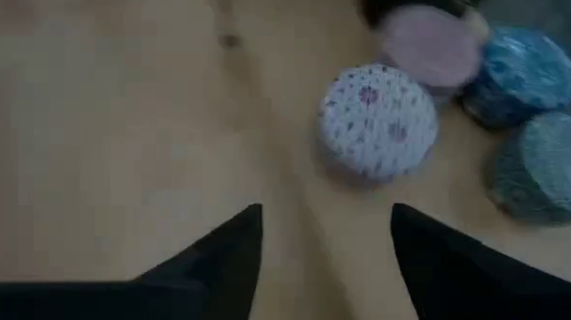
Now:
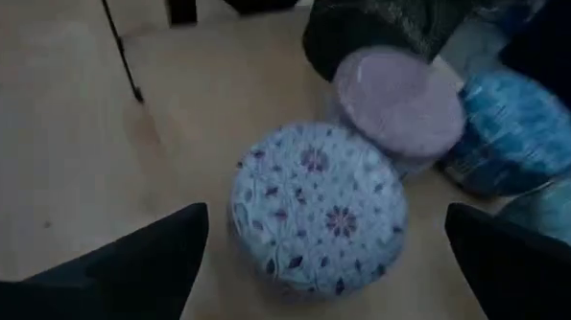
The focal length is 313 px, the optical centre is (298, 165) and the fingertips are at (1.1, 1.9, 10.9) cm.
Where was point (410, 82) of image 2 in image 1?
[439, 35]
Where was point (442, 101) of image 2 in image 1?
[464, 49]
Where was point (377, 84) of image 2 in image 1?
[415, 36]
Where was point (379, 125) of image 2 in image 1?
[414, 66]
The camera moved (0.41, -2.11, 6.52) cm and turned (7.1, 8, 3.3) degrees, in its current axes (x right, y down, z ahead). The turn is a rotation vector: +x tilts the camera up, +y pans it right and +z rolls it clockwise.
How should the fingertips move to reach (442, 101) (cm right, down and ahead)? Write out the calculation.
Same point in image 1: (464, 49)
Lens distortion: small
Without the rotation = (464, 49) rotated by (-7.1, -8, -3.3) degrees = (402, 90)
Disparity in x = 402 - 442 = -40 px
Pixels from centre = 402 - 298 = 104 px
Depth = (focal length × move right - pixels from centre × move ahead) / disparity = (313 × 0.41 - 104 × 6.52) / (-40) = (128.33 - 678.08) / (-40) = -549.75 / (-40) = 13.7 cm
Right of the camera = (x - centre x) × depth / focal length = (442 - 298) × 13.7 / 313 = 6.3 cm
Down from the camera = (y - centre y) × depth / focal length = (101 - 165) × 13.7 / 313 = -2.8 cm
From the fingertips = (right, down, depth) - fingertips = (6.3, -2.8, 13.7) - (1.1, 1.9, 10.9) = (5.2, -4.7, 2.8) cm
Between the fingers? no
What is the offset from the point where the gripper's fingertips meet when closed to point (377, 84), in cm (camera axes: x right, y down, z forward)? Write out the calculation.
Same point in image 1: (415, 36)
Lens distortion: small
Without the rotation = (415, 36) rotated by (-7.1, -8, -3.3) degrees = (358, 79)
Disparity in x = 358 - 377 = -19 px
Pixels from centre = 358 - 298 = 60 px
Depth = (focal length × move right - pixels from centre × move ahead) / disparity = (313 × 0.41 - 60 × 6.52) / (-19) = (128.33 - 391.2) / (-19) = -262.87 / (-19) = 13.8 cm
Right of the camera = (x - centre x) × depth / focal length = (377 - 298) × 13.8 / 313 = 3.5 cm
Down from the camera = (y - centre y) × depth / focal length = (84 - 165) × 13.8 / 313 = -3.6 cm
From the fingertips = (right, down, depth) - fingertips = (3.5, -3.6, 13.8) - (1.1, 1.9, 10.9) = (2.4, -5.5, 2.9) cm
Between the fingers? no
